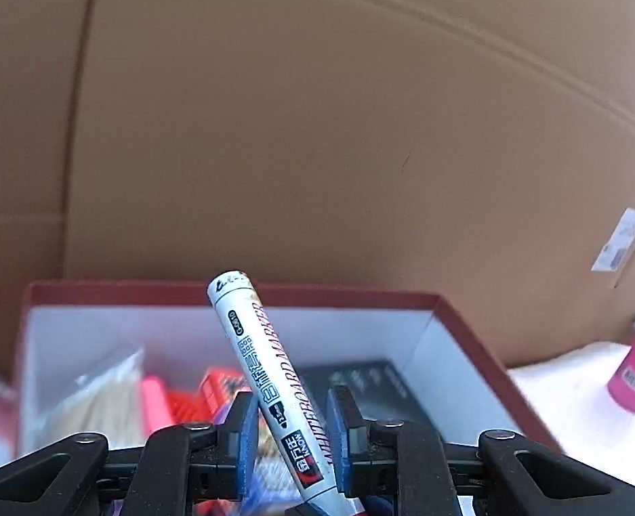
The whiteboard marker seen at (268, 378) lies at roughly 15.3 cm from the camera.
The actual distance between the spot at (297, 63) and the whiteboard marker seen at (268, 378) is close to 18.4 cm.
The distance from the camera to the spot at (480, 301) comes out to 47.6 cm.
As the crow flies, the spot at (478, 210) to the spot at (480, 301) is 11.5 cm.
